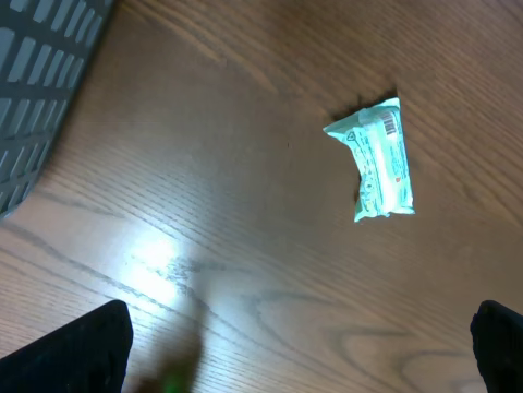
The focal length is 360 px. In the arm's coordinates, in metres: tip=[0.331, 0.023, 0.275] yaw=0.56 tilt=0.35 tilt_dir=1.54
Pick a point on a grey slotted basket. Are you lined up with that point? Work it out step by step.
Grey slotted basket: pixel (21, 42)
Going straight down, the gripper lands at: (243, 183)
Gap right in the image ≈ -0.126 m
Gap up in the image ≈ 0.099 m
Image right, in the arm's axes = (cos(yaw), sin(yaw)) = (cos(0.56), sin(0.56)) = (0.847, 0.531)
Image up, in the arm's axes = (-sin(yaw), cos(yaw)) = (-0.531, 0.847)
Move = gap right × image right + gap up × image up = -0.126 × (0.847, 0.531) + 0.099 × (-0.531, 0.847) = (-0.159, 0.017) m
Goal = tip + move = (0.331, 0.023) + (-0.159, 0.017) = (0.172, 0.040) m
Length of the move = √((-0.159)² + 0.017²) = 0.160 m
Lined up (within 0.02 m)? 0.160 ≥ 0.02, so no
